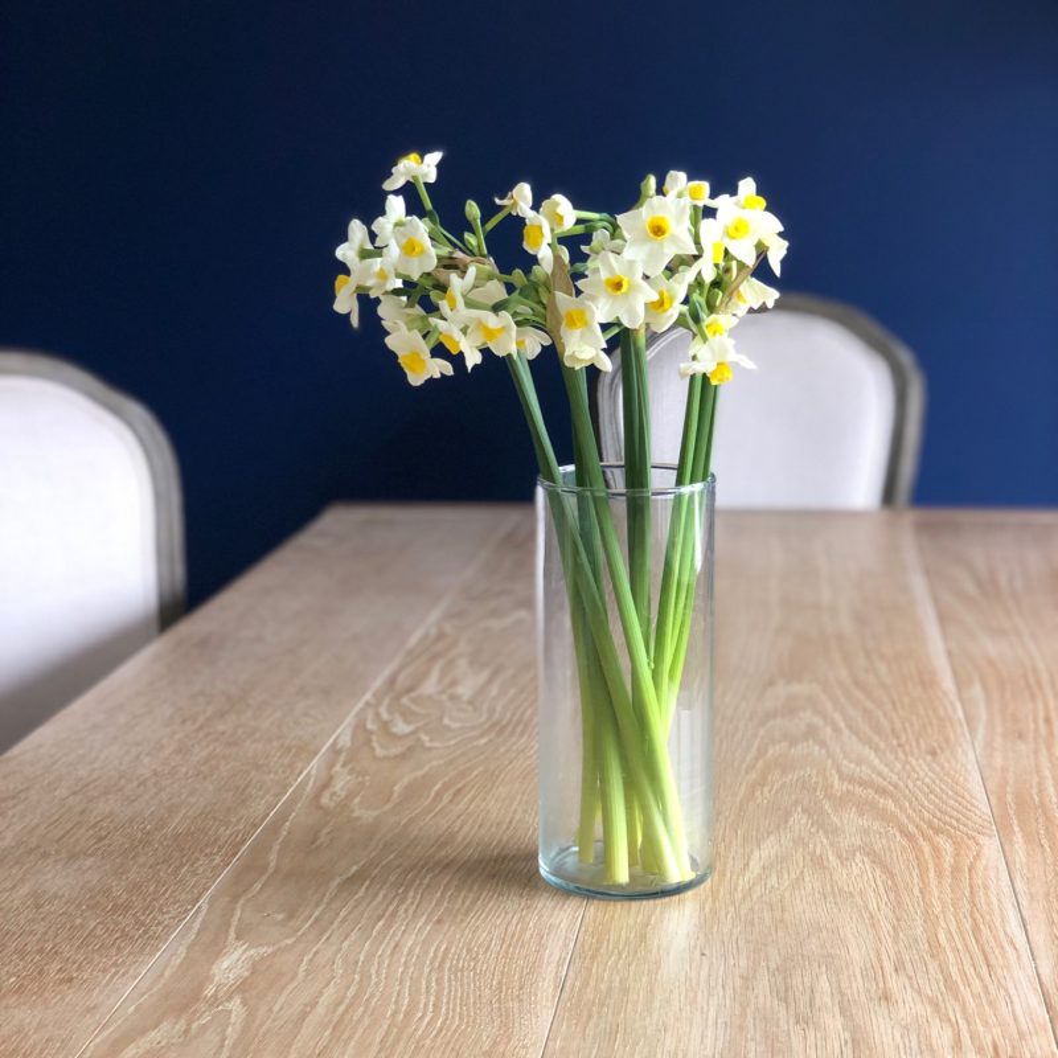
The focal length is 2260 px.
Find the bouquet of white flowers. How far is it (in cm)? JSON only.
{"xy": [589, 322], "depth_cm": 113.6}
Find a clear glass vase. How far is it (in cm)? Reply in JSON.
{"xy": [627, 687], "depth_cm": 122.1}
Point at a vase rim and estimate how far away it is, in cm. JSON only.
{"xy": [627, 491], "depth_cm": 120.6}
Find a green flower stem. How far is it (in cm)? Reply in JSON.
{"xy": [594, 606], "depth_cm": 121.7}
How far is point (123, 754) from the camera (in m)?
1.511
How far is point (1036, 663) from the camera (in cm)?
173.1
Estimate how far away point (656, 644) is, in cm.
122.7
